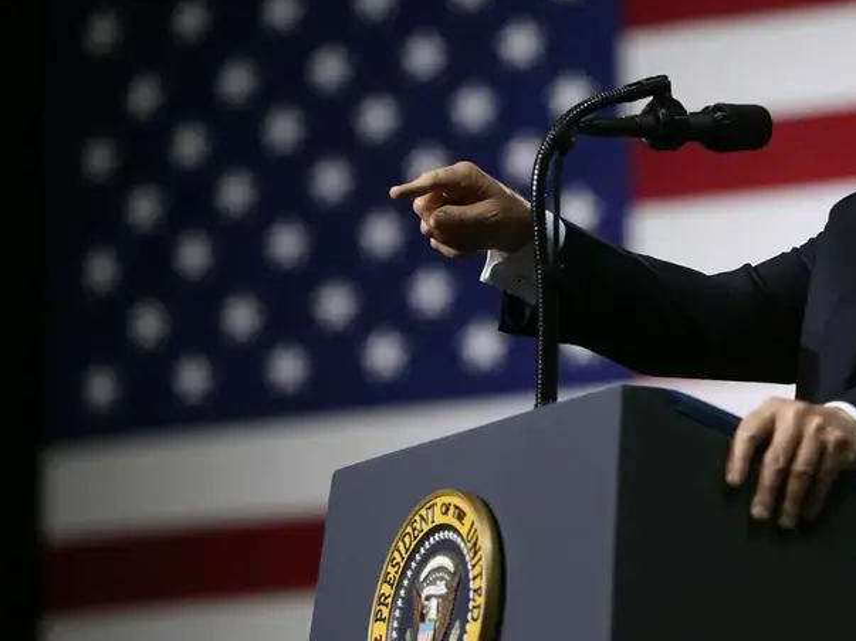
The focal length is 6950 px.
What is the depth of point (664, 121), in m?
5.450
